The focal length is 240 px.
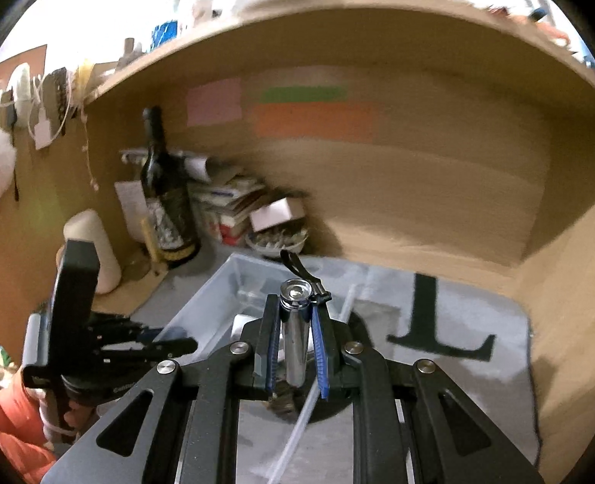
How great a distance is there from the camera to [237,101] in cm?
37.0

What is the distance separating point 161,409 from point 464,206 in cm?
41.6

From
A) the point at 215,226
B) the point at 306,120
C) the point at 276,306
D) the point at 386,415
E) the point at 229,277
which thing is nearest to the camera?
the point at 386,415

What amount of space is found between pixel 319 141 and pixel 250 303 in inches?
10.78

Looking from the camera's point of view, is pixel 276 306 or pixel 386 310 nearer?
pixel 276 306

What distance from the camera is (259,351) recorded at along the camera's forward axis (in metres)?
0.078

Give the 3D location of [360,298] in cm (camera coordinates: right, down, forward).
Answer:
(9.1, 8.2, 32.7)

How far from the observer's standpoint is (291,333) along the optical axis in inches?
4.53

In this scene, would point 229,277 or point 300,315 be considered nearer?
point 300,315

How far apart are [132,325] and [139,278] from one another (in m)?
0.240

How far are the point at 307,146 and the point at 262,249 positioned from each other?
18.7 centimetres

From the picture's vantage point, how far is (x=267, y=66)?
1.019 ft

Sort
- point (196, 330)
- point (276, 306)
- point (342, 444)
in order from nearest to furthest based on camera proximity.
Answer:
point (276, 306), point (342, 444), point (196, 330)

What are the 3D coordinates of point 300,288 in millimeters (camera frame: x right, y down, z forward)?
(2, 23, 118)

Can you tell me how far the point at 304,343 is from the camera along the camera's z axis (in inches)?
4.64

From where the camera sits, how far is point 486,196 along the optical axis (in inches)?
11.02

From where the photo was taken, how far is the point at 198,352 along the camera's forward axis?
0.814 ft

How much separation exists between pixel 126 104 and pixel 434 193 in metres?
0.609

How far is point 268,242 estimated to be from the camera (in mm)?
379

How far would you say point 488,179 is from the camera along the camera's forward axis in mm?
267

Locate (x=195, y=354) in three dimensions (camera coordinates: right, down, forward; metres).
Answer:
(-0.125, 0.137, 0.246)

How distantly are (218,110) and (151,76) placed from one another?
184 millimetres

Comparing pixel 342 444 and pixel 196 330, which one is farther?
pixel 196 330
